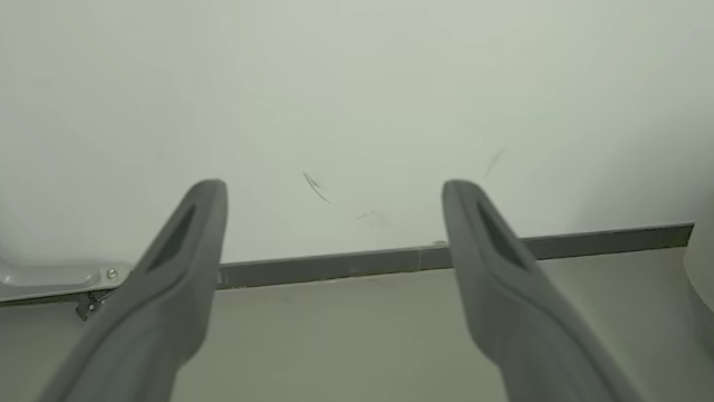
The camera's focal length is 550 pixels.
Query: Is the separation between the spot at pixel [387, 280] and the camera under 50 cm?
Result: No.
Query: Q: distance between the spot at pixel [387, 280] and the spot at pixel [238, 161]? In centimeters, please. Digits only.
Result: 31.0
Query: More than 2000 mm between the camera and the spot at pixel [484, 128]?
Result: No.
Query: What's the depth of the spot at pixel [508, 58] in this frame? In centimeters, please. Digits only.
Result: 71.0
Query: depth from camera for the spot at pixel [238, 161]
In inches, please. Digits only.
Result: 29.8
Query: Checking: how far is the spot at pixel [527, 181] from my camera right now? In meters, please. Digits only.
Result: 0.826
